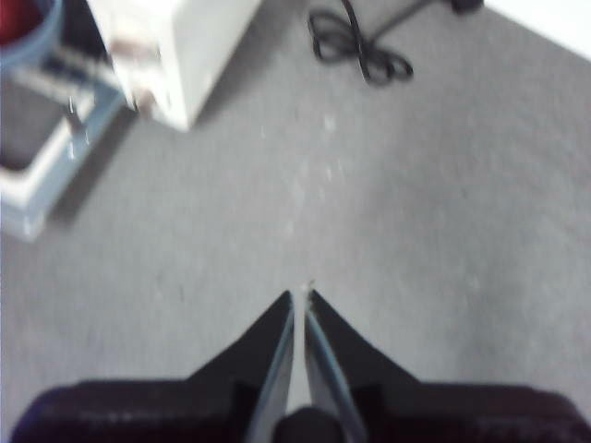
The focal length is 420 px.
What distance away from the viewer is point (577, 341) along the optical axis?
50.0 centimetres

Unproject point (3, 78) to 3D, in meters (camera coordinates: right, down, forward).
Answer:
(-0.306, -0.145, 0.425)

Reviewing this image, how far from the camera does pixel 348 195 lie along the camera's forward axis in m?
0.48

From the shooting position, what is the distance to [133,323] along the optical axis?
400mm

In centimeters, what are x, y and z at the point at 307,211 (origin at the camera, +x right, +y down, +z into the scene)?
(0.5, -0.9, 46.2)

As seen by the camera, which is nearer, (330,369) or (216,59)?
(330,369)

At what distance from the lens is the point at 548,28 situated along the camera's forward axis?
583mm

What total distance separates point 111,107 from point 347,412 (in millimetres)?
423

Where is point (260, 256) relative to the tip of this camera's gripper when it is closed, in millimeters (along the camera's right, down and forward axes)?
(-44, 12, 307)

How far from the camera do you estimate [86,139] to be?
15.93 inches

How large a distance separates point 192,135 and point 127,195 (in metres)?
0.09

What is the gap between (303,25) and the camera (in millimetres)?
513

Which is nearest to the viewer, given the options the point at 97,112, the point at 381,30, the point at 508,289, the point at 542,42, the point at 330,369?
the point at 330,369

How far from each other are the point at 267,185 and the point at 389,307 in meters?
0.19

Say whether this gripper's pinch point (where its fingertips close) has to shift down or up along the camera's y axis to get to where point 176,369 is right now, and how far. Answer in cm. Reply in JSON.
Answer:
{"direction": "down", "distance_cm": 11.7}

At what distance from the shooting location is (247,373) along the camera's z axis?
0.264 feet

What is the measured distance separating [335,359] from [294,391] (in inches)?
14.26

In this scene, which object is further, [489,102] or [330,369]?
[489,102]

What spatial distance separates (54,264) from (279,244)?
0.22 m

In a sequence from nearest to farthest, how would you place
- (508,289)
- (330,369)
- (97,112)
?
1. (330,369)
2. (97,112)
3. (508,289)

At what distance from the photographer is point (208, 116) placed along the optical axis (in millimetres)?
461

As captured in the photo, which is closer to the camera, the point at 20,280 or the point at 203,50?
the point at 203,50

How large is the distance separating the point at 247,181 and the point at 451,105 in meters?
0.28

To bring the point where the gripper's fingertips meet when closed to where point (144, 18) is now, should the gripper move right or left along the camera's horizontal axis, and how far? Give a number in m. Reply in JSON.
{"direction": "left", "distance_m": 0.104}

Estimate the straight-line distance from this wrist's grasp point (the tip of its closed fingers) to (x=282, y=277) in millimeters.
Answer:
310

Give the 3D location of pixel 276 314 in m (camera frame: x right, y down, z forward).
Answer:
(-0.007, 0.025, 0.109)

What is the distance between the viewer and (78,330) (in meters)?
0.39
